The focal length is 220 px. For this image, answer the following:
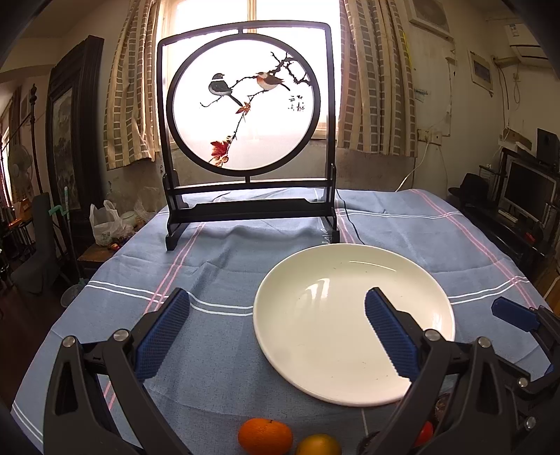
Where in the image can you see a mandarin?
(265,436)

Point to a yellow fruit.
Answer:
[317,445]

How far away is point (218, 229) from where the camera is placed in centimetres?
46.2

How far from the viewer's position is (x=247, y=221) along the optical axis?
0.492 m

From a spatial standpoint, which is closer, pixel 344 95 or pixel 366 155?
pixel 344 95

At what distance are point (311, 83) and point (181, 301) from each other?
422 mm

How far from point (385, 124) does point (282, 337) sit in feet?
3.213

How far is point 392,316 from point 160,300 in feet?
1.001

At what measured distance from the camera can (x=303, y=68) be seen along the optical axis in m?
0.329

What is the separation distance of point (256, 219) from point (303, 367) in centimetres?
36.5

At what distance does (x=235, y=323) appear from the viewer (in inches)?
9.85

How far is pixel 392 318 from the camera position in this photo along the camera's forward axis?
0.078m

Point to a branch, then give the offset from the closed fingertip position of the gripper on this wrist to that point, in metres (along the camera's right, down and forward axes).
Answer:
[245, 105], offset (-0.059, -0.271, 0.226)

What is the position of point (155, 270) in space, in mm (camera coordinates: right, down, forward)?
(-217, 72, 335)

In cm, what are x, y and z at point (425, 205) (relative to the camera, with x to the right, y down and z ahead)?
(46.5, -7.6, 55.5)

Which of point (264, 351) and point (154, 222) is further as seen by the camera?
point (154, 222)

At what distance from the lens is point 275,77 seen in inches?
13.16

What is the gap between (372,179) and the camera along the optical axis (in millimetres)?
1091

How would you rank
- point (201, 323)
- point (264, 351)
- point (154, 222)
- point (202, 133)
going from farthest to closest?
1. point (154, 222)
2. point (202, 133)
3. point (201, 323)
4. point (264, 351)

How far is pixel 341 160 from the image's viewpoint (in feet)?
3.498
